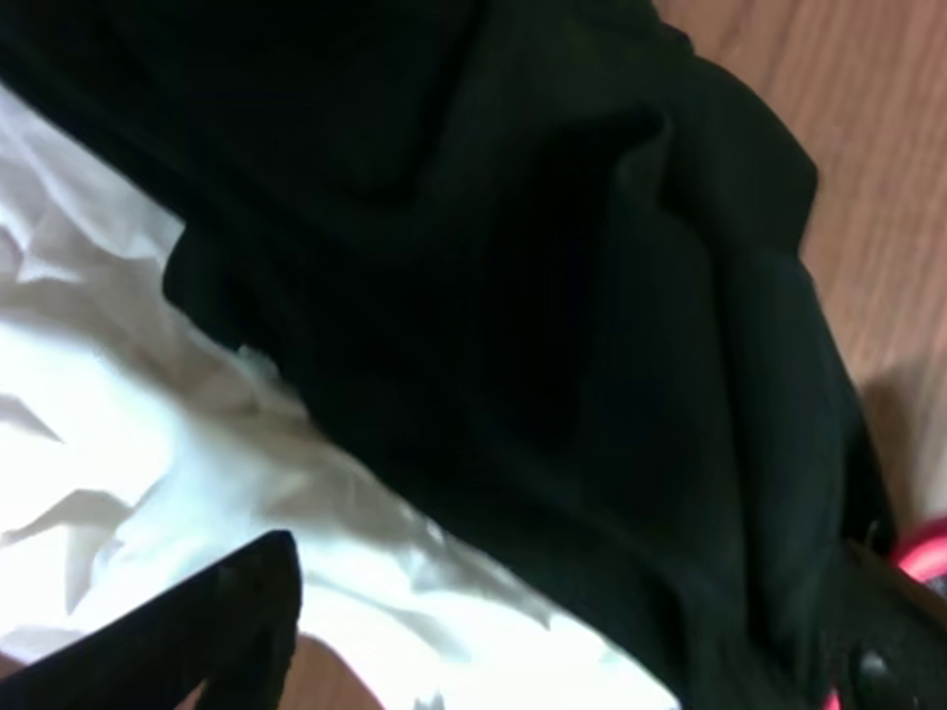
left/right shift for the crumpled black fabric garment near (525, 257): Left by 1.0 cm.
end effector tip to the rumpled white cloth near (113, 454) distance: 14.1 cm.
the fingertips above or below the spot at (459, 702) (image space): Above.
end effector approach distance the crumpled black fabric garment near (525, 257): 9.9 cm.
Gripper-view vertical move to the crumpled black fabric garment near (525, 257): Up.
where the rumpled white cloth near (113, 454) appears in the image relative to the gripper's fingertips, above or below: Above.
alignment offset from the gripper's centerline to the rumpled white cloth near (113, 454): Left by 12.0 cm; down by 2.4 cm.
